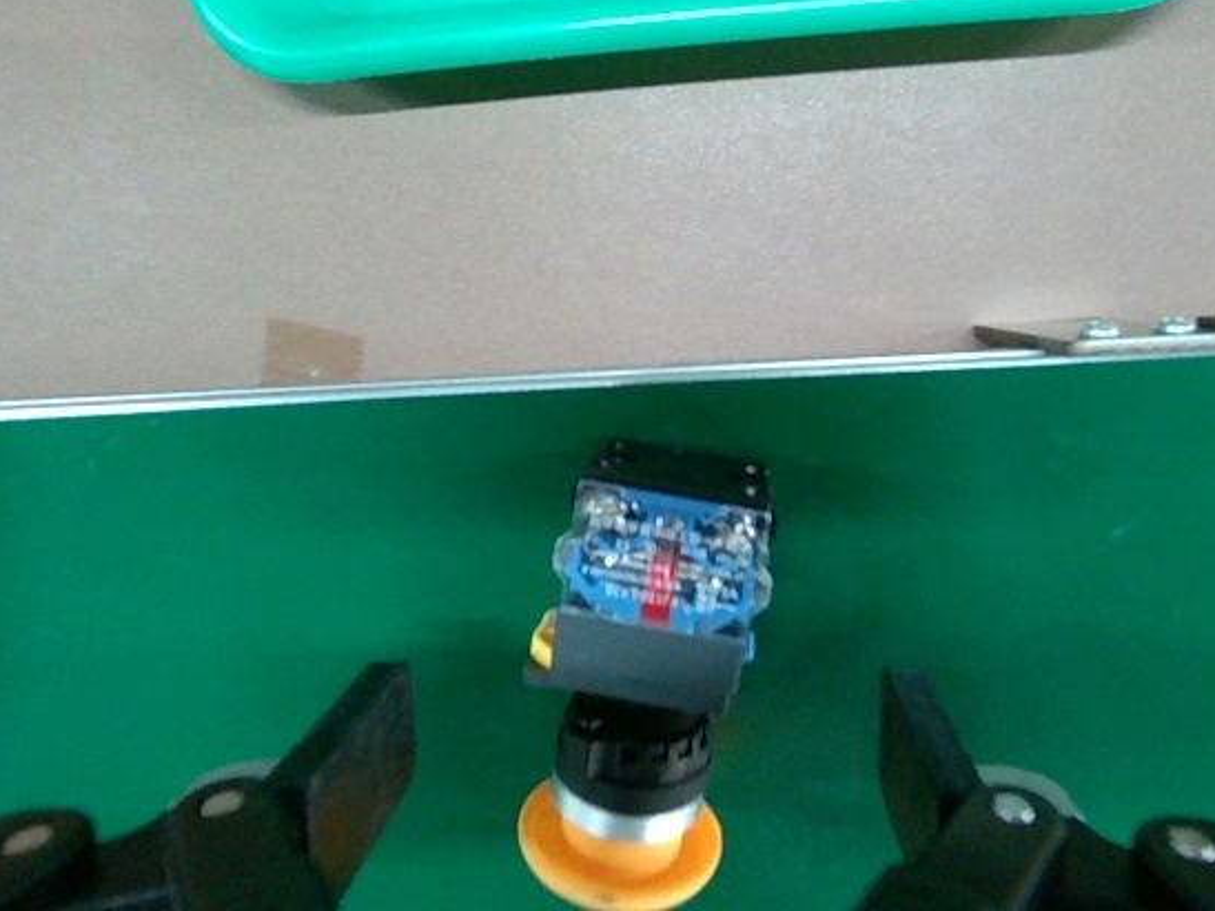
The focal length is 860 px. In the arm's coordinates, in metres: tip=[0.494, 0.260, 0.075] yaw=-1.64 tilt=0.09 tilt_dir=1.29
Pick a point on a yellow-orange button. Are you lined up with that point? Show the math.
Yellow-orange button: at (626, 869)
Going straight down, the gripper lands at: (654, 695)
Error right in the image ≈ -0.002 m
Error up in the image ≈ -0.022 m
Image right, in the arm's axes = (cos(yaw), sin(yaw)) = (cos(-1.64), sin(-1.64)) = (-0.069, -0.998)
Image up, in the arm's axes = (-sin(yaw), cos(yaw)) = (0.998, -0.069)
Move = error right × image right + error up × image up = -0.002 × (-0.069, -0.998) + (-0.022) × (0.998, -0.069) = (-0.022, 0.004) m
New position = tip + move = (0.494, 0.260) + (-0.022, 0.004) = (0.472, 0.264) m
Length of the move = √((-0.022)² + 0.004²) = 0.022 m
Lined up (within 0.02 m)? 0.022 ≥ 0.02, so no
